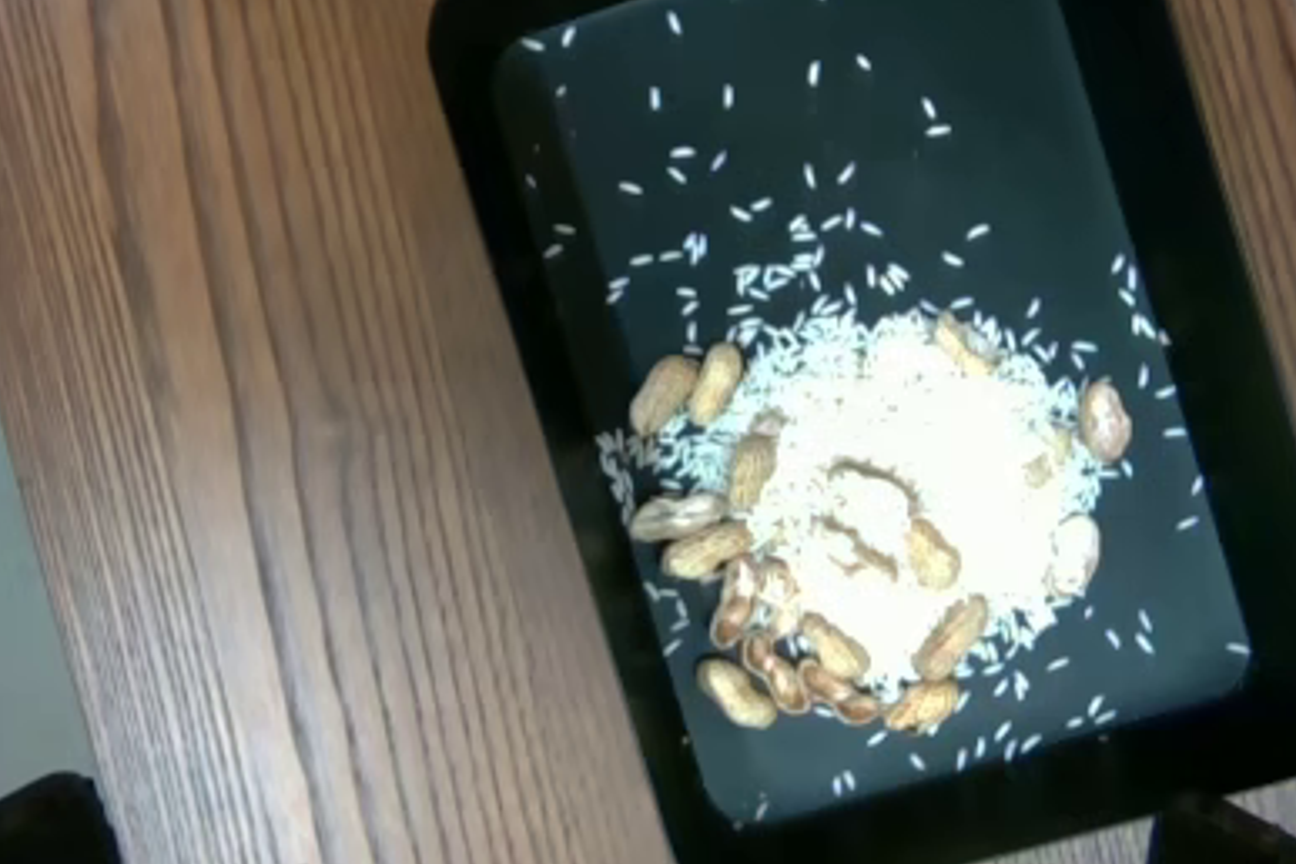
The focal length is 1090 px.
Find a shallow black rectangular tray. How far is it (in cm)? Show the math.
Location: (892, 832)
Opposite edges: (553, 460), (1236, 256)
Span in the image = √((1236 - 553)² + (460 - 256)²) = 713 px
True span ≈ 19.4 cm
Distance = focal length · true span / span in the image = 1090 · 19.4 / 713 = 29.7 cm
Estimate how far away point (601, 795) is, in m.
0.334
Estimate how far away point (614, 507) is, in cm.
32.6
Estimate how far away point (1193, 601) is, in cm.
31.9
